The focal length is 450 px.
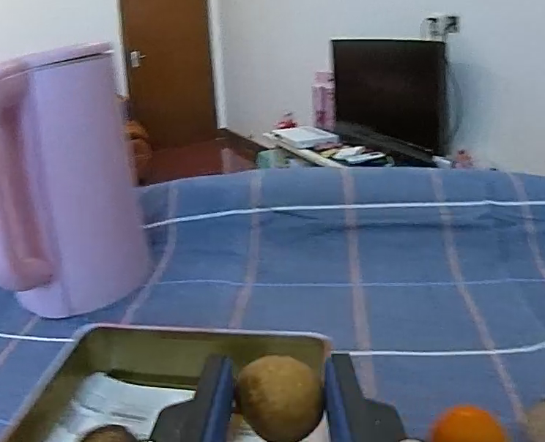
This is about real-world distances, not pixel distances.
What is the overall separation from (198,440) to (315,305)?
26.5 cm

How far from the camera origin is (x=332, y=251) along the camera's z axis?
0.40 m

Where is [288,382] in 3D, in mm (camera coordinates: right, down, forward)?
(4, 42, 113)

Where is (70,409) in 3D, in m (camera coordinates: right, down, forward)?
(-0.119, 0.108, 0.226)

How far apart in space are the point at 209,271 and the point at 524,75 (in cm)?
140.3

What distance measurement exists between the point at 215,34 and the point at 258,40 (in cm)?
108.4

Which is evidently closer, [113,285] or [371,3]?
[113,285]

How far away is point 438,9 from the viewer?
1.60m

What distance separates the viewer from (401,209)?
0.41 metres

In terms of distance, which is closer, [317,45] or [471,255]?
[471,255]

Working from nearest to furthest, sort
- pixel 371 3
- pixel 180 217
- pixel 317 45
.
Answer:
pixel 180 217
pixel 371 3
pixel 317 45

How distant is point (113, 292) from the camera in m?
0.36

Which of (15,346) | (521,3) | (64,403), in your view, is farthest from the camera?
(521,3)

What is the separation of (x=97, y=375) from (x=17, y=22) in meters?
4.25

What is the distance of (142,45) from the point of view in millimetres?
3932

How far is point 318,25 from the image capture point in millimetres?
2495

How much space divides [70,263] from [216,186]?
17.7 centimetres

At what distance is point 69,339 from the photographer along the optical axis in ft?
1.03

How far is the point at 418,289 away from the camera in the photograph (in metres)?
0.35

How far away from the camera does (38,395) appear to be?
7.65 inches

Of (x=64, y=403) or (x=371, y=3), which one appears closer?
(x=64, y=403)

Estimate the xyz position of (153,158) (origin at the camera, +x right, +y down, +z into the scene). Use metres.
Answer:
(-1.093, -0.585, 4.005)

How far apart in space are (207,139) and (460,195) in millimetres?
4272
